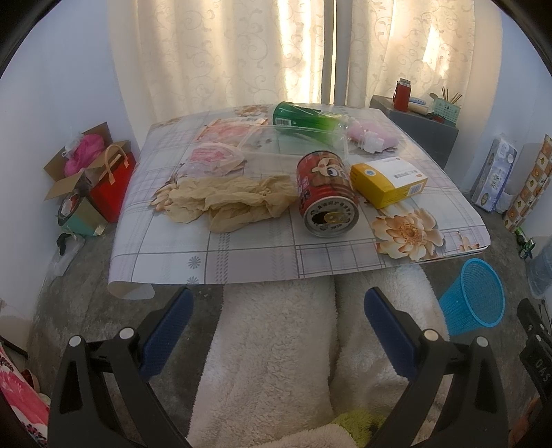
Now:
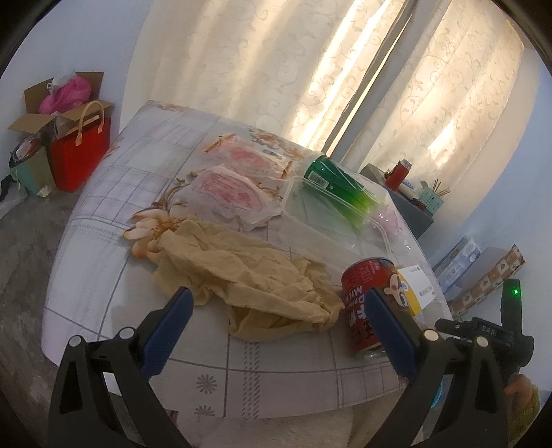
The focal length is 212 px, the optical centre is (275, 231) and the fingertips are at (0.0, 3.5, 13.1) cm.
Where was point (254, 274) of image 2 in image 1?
[219, 190]
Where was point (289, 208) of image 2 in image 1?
[263, 149]
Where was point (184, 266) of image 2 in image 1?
[180, 202]
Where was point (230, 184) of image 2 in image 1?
[208, 151]
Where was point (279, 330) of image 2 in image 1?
[237, 218]
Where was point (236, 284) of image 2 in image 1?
[206, 197]
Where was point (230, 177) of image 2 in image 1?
[208, 146]
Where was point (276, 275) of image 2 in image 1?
[238, 188]
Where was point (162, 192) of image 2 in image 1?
[171, 174]
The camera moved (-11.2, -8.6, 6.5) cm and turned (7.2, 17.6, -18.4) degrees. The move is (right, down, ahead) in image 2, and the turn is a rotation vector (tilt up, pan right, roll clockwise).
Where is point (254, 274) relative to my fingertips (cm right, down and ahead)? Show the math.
In image 1: (219, 190)
Lens distortion: small
Corrected for the turn = (219, 190) rotated by (-7.2, -17.6, 18.4) degrees = (158, 185)
Parallax in x = 158 - 254 = -96 px
Pixels from centre = 158 - 275 = -117 px
Depth = (focal length × move right - pixels from centre × move ahead) / parallax = (212 × (-11.2) - (-117) × 6.5) / (-96) = (-2374.4 - (-760.5)) / (-96) = -1613.9 / (-96) = 16.8 cm
Right of the camera = (x - centre x) × depth / focal length = (254 - 275) × 16.8 / 212 = -1.7 cm
Down from the camera = (y - centre y) × depth / focal length = (274 - 231) × 16.8 / 212 = 3.4 cm
From the fingertips = (right, down, depth) - fingertips = (-1.7, 3.4, 16.8) - (0.0, 3.5, 13.1) = (-1.7, -0.1, 3.7) cm
Between the fingers? no
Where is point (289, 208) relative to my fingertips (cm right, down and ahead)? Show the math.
In image 1: (263, 149)
Lens distortion: small
Corrected for the turn = (263, 149) rotated by (-7.2, -17.6, 18.4) degrees = (221, 165)
Parallax in x = 221 - 289 = -68 px
Pixels from centre = 221 - 275 = -54 px
Depth = (focal length × move right - pixels from centre × move ahead) / parallax = (212 × (-11.2) - (-54) × 6.5) / (-68) = (-2374.4 - (-351)) / (-68) = -2023.4 / (-68) = 29.8 cm
Right of the camera ≈ 2.0 cm
Down from the camera ≈ -3.4 cm
From the fingertips = (right, down, depth) - fingertips = (2.0, -3.4, 29.8) - (0.0, 3.5, 13.1) = (2.0, -6.9, 16.7) cm
Between the fingers? no
